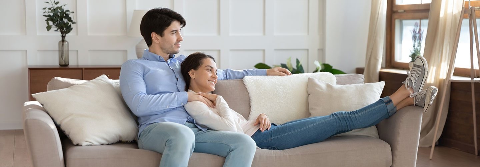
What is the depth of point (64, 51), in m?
4.551
